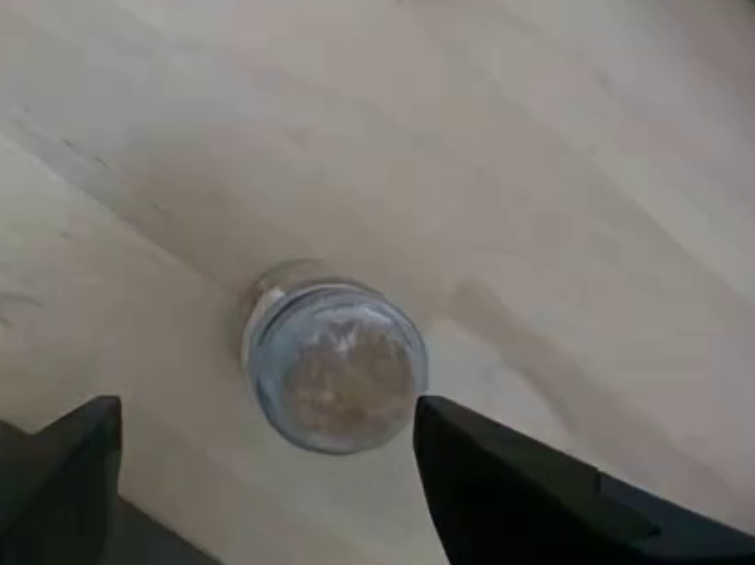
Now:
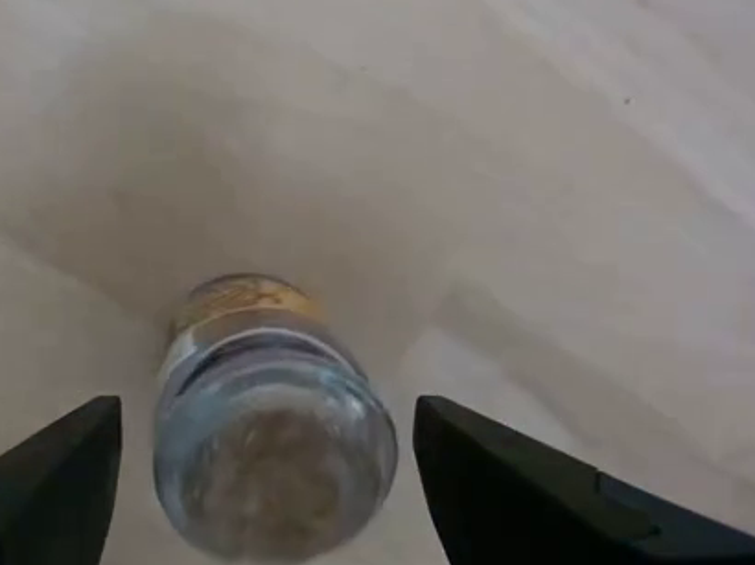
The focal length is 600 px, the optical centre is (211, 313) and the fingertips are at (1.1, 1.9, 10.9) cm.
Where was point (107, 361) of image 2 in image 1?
[194, 326]
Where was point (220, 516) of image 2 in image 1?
[305, 403]
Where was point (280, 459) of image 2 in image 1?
[350, 359]
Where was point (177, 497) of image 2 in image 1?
[274, 393]
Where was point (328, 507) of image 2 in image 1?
[380, 397]
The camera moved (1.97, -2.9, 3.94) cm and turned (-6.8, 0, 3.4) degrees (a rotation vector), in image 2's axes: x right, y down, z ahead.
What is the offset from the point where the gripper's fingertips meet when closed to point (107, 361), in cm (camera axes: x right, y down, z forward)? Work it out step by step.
In image 1: (194, 326)
Lens distortion: small
Corrected for the turn = (194, 326) rotated by (6.8, 0, -3.4) degrees = (193, 256)
Shift in y = 256 - 361 = -105 px
Pixels from centre = 256 - 313 = -57 px
Depth = (focal length * move down - pixels from centre * move ahead) / shift = (600 * (-2.9) - (-57) * 3.94) / (-105) = (-1740 - (-224.58)) / (-105) = -1515.42 / (-105) = 14.4 cm
Right of the camera = (x - centre x) * depth / focal length = (107 - 211) * 14.4 / 600 = -2.5 cm
Down from the camera = (y - centre y) * depth / focal length = (361 - 313) * 14.4 / 600 = 1.2 cm
From the fingertips = (right, down, depth) - fingertips = (-2.5, 1.2, 14.4) - (1.1, 1.9, 10.9) = (-3.6, -0.7, 3.5) cm
Between the fingers? no
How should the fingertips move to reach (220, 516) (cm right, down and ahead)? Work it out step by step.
In image 1: (305, 403)
Lens distortion: small
Corrected for the turn = (305, 403) rotated by (6.8, 0, -3.4) degrees = (307, 326)
Shift in y = 326 - 516 = -190 px
Pixels from centre = 326 - 313 = 13 px
Depth = (focal length * move down - pixels from centre * move ahead) / shift = (600 * (-2.9) - 13 * 3.94) / (-190) = (-1740 - 51.22) / (-190) = -1791.22 / (-190) = 9.4 cm
Right of the camera = (x - centre x) * depth / focal length = (220 - 211) * 9.4 / 600 = 0.1 cm
Down from the camera = (y - centre y) * depth / focal length = (516 - 313) * 9.4 / 600 = 3.2 cm
From the fingertips = (right, down, depth) - fingertips = (0.1, 3.2, 9.4) - (1.1, 1.9, 10.9) = (-1.0, 1.3, -1.5) cm
Between the fingers? yes
